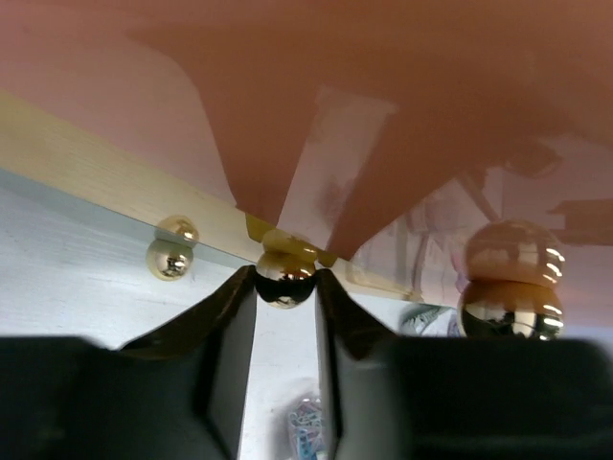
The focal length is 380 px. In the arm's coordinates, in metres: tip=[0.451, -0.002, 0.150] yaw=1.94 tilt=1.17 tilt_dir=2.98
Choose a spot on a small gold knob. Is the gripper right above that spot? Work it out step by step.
Small gold knob: pixel (284, 286)
Where the gripper would land: (285, 275)
Offset right in the image ≈ -0.007 m
Offset up in the image ≈ -0.002 m
Image right, in the arm's axes = (cos(yaw), sin(yaw)) = (cos(1.94), sin(1.94)) = (-0.361, 0.933)
Image up, in the arm's axes = (-sin(yaw), cos(yaw)) = (-0.933, -0.361)
Move = offset right × image right + offset up × image up = -0.007 × (-0.361, 0.933) + (-0.002) × (-0.933, -0.361) = (0.004, -0.006) m
Target = tip + move = (0.451, -0.002) + (0.004, -0.006) = (0.455, -0.008) m
Distance to move = √(0.004² + (-0.006)²) = 0.007 m
Lined up (within 0.02 m)? 0.007 < 0.02, so yes
